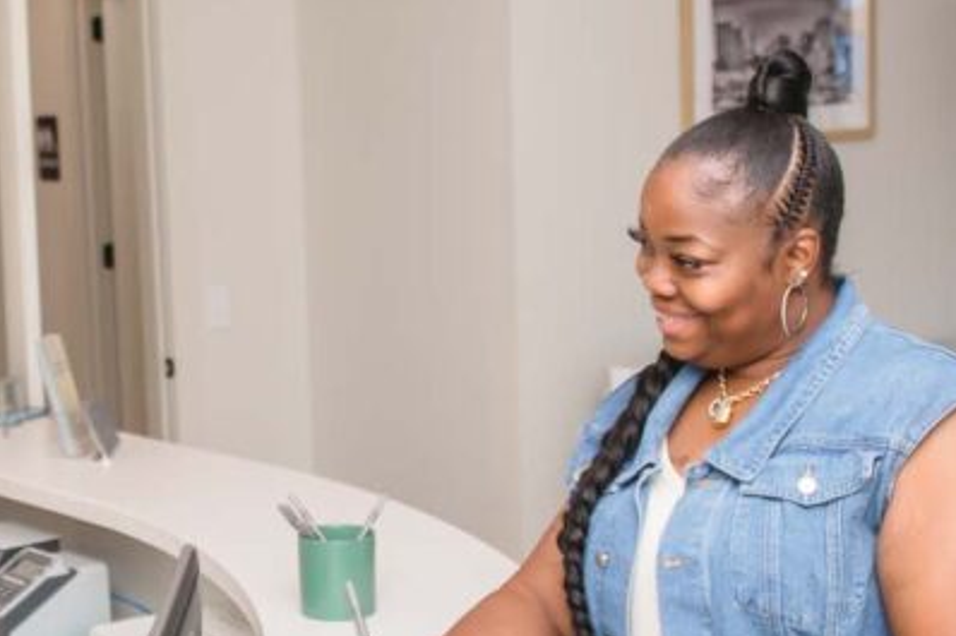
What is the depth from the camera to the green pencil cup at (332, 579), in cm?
257.0
